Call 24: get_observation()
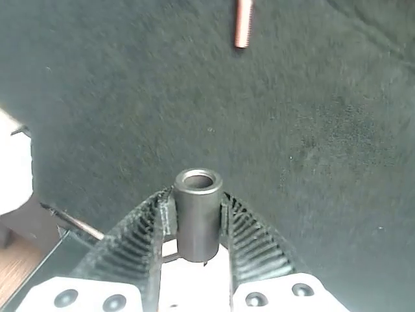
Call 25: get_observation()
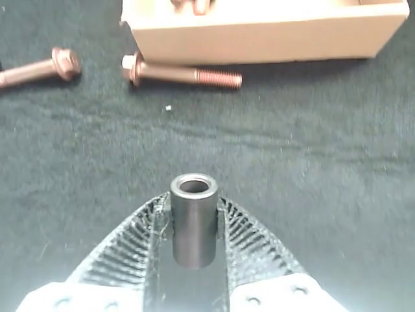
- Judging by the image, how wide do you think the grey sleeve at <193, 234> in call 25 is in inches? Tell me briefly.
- Looks like 0.7 inches.
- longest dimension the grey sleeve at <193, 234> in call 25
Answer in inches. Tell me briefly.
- Around 1.6 inches, longest side.
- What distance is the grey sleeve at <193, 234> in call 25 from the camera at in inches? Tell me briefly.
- It's about 4.7 inches away.
